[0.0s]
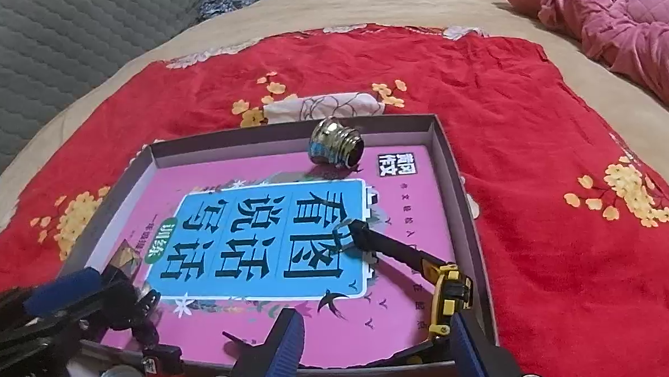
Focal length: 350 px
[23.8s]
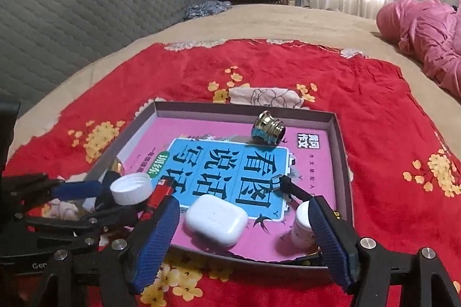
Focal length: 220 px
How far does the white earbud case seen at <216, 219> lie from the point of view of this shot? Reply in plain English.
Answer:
It's roughly 19.5 cm from the lens.
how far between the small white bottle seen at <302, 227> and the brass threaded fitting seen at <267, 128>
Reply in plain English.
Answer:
14.7 cm
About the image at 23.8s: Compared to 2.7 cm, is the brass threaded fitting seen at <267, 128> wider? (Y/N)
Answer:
Y
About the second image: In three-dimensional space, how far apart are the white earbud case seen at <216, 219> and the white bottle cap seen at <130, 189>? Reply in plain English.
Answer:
About 9.9 cm apart.
